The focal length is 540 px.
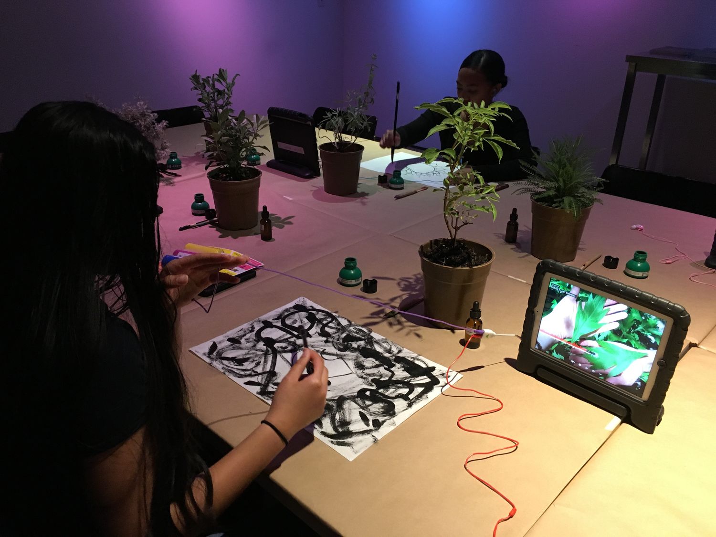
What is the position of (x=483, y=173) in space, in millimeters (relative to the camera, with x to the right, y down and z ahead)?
(491, -372, 2121)

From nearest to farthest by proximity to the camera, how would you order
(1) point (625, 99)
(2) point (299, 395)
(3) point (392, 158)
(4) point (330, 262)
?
(2) point (299, 395) → (4) point (330, 262) → (3) point (392, 158) → (1) point (625, 99)

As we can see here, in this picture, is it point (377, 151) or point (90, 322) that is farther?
point (377, 151)

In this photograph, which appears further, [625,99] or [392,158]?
[625,99]

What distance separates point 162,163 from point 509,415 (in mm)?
1868

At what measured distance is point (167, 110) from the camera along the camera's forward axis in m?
2.92

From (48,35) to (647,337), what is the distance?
3570 millimetres

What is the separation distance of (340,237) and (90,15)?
269cm

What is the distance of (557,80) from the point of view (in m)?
3.69

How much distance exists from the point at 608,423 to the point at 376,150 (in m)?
1.90

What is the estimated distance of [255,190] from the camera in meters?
1.70

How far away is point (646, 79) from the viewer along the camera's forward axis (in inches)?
132

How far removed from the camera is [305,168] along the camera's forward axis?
222cm

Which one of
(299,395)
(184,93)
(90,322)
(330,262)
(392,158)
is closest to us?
(90,322)

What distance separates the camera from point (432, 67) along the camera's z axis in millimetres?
4234

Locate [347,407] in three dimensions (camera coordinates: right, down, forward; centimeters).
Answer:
(-2, 25, 99)

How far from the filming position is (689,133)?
130 inches

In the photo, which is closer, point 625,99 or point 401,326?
point 401,326

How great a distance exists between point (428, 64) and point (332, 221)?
2.91 meters

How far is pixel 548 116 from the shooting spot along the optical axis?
12.5ft

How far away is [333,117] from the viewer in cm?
206

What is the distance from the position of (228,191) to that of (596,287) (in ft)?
3.58

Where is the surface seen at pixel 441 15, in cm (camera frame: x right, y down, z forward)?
(62, -189, 405)
